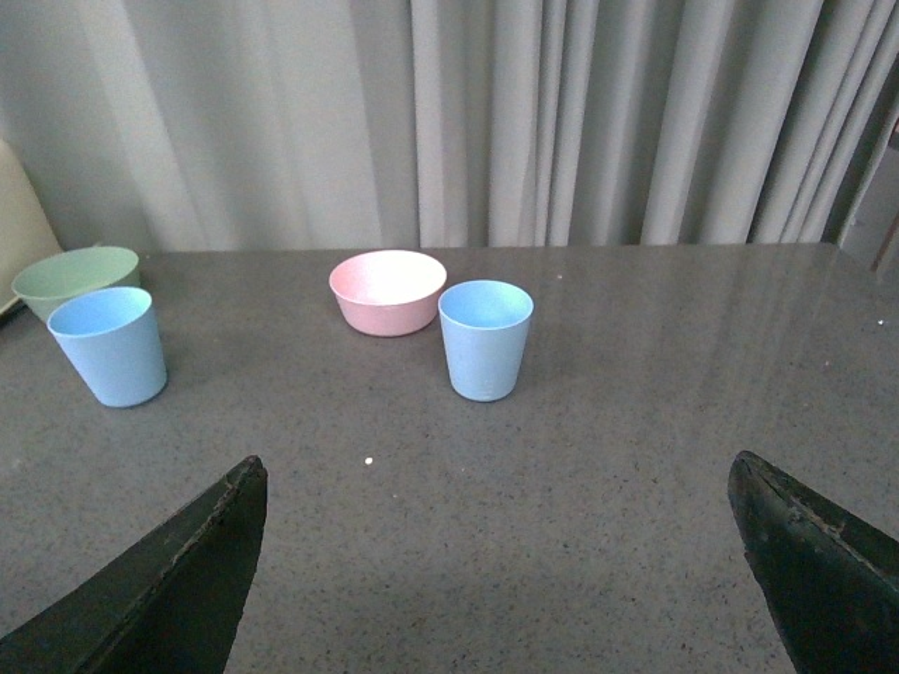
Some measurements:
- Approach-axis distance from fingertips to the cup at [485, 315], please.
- 36.9 cm in the pointing direction.
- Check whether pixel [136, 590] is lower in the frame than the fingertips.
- Yes.
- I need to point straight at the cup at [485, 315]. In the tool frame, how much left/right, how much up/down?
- Go 2.2 cm right and 15.8 cm down.
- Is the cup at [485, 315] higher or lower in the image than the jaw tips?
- The cup at [485, 315] is higher in the image.
